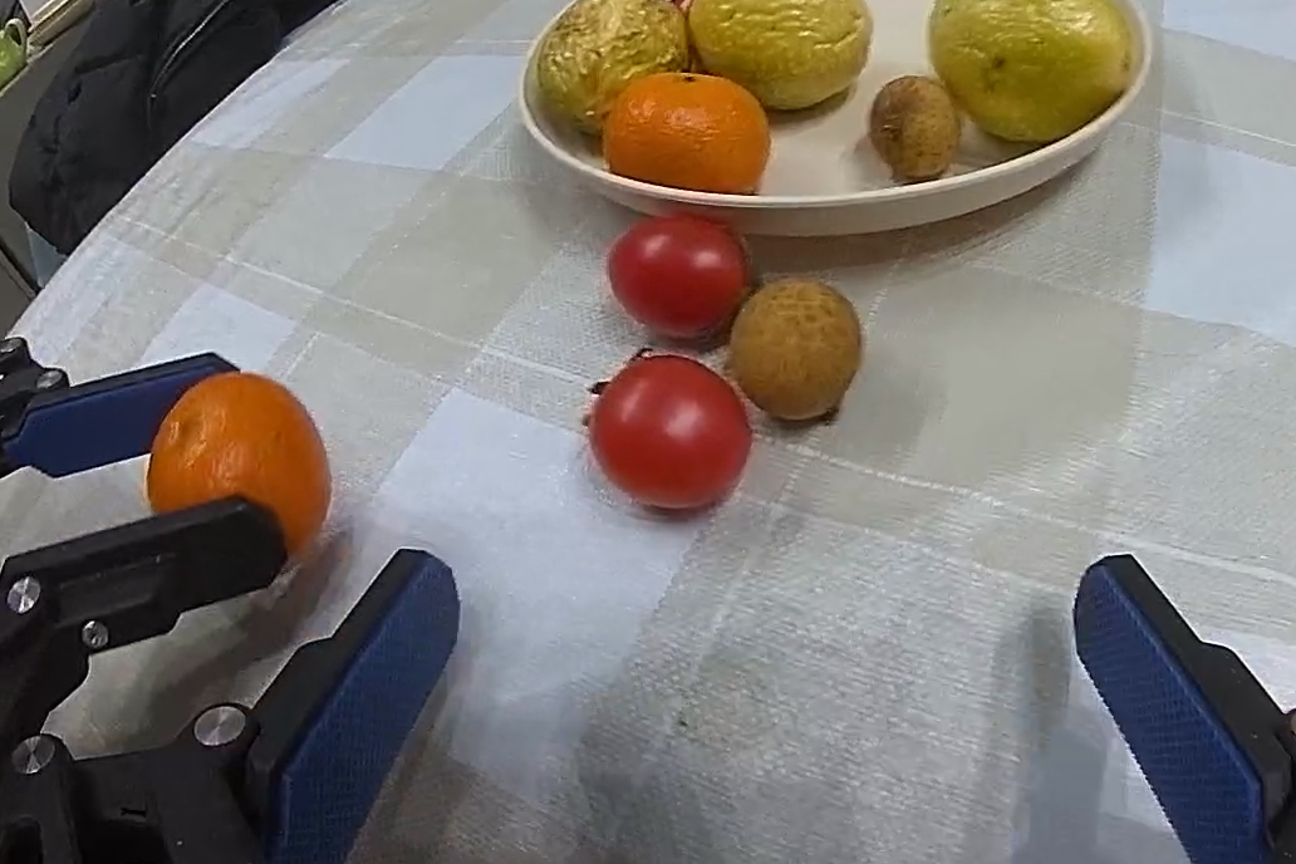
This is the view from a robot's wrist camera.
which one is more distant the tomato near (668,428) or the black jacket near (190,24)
black jacket
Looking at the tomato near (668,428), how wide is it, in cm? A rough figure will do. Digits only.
3
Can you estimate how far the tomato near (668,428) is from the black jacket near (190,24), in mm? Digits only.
768
